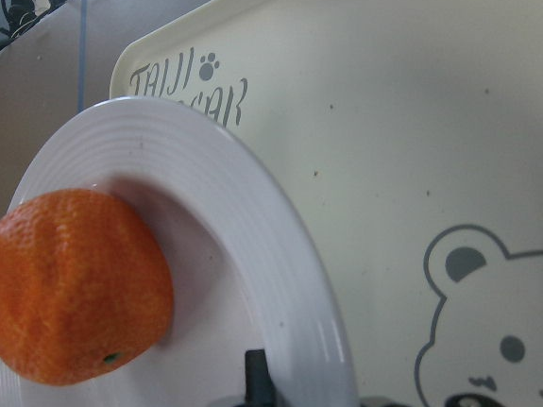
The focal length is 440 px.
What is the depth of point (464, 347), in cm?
19.0
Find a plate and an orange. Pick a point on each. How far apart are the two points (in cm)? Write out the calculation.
Plate: at (252, 288), depth ≈ 13.1 cm
Orange: at (74, 293), depth ≈ 15.9 cm
Gap across the image ≈ 6.4 cm
Depth gap = 15.9 - 13.1 = 2.8 cm
Straight-line distance = √(gap across the image² + depth gap²) = √(6.4² + 2.8²) = 7.0 cm
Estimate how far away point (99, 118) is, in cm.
17.2
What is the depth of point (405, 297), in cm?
20.7
